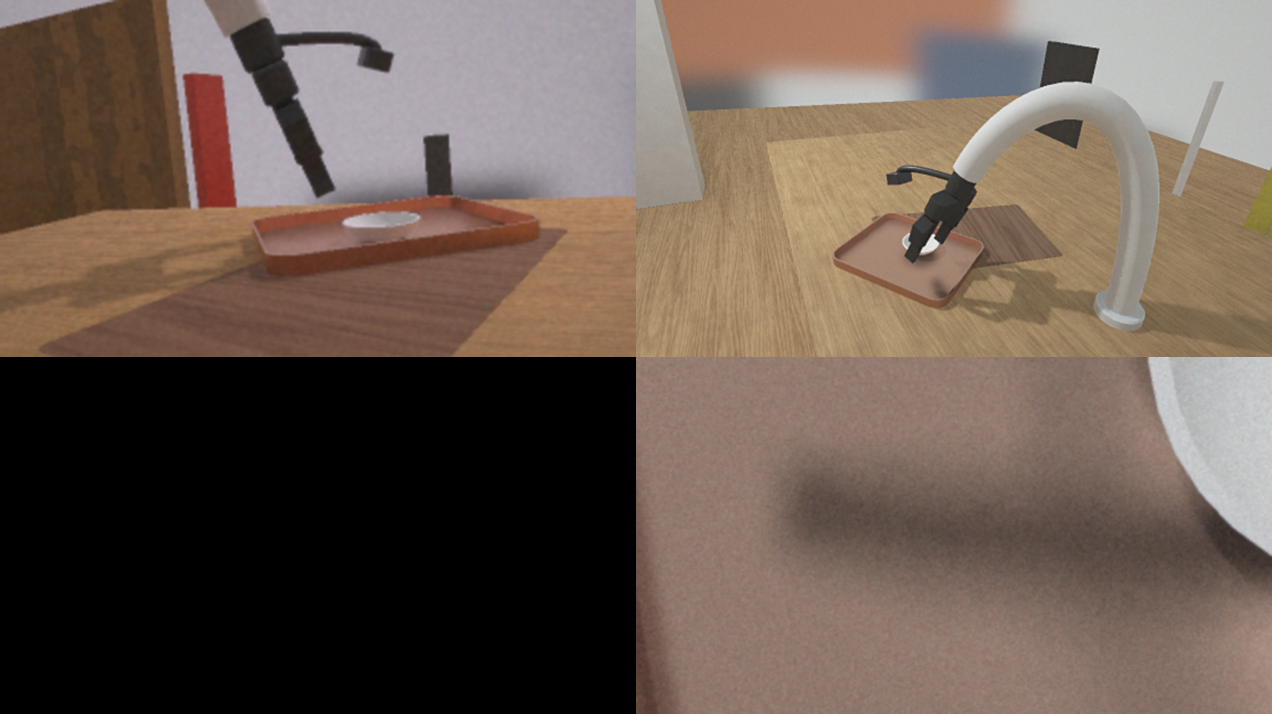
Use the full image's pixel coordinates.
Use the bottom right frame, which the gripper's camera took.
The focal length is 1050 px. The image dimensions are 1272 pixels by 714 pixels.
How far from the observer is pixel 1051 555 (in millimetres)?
193

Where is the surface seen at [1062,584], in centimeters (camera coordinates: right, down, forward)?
(2.0, 0.9, 19.4)

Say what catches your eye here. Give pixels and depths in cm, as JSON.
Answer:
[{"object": "tray", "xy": [917, 555], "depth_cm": 19.5}]

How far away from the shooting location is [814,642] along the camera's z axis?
0.662ft

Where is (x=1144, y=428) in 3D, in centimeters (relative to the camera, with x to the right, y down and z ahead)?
(3.3, -1.8, 18.4)

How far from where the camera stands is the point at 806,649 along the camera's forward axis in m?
0.202

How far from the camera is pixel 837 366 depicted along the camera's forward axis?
7.30 inches

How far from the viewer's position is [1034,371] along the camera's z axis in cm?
18.3

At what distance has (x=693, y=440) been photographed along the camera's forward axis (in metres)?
0.192

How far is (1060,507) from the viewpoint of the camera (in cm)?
19.0

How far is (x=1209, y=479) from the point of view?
164 millimetres
